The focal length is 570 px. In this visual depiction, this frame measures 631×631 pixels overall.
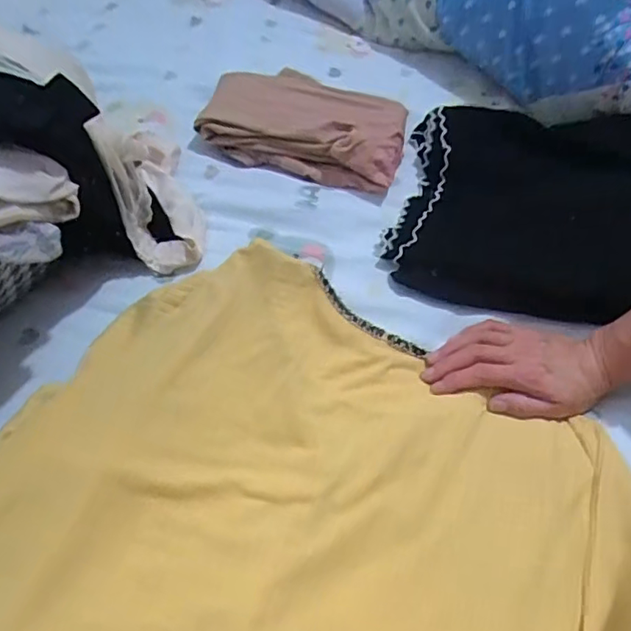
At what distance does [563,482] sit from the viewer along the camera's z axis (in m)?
0.483

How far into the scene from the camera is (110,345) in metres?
0.504

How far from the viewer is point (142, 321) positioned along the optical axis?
527 millimetres

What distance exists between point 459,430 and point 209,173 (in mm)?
414

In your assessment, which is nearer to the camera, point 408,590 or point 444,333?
point 408,590

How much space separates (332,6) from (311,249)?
0.492 meters

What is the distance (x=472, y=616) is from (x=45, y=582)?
303mm

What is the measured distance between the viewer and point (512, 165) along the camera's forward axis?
69.6 centimetres

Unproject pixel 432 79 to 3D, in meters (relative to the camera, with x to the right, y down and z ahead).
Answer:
(0.173, -0.349, 0.839)

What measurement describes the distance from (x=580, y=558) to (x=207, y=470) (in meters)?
0.300

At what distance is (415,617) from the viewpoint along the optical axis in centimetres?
40.9

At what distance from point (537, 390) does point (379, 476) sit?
0.174m

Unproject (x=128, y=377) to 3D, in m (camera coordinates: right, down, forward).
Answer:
(-0.161, 0.054, 0.490)

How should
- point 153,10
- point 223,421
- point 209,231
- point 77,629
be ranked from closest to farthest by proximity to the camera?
1. point 77,629
2. point 223,421
3. point 209,231
4. point 153,10

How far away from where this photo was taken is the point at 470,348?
0.544 meters

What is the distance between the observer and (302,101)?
0.721 meters

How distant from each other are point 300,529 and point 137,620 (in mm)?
128

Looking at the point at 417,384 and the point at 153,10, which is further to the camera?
the point at 153,10

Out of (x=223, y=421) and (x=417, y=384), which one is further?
(x=417, y=384)

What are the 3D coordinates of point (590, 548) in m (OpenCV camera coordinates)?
(0.216, 0.183, 0.445)

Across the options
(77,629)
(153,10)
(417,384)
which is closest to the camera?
(77,629)

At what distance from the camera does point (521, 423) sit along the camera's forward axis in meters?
0.523

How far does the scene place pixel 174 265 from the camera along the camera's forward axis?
586mm
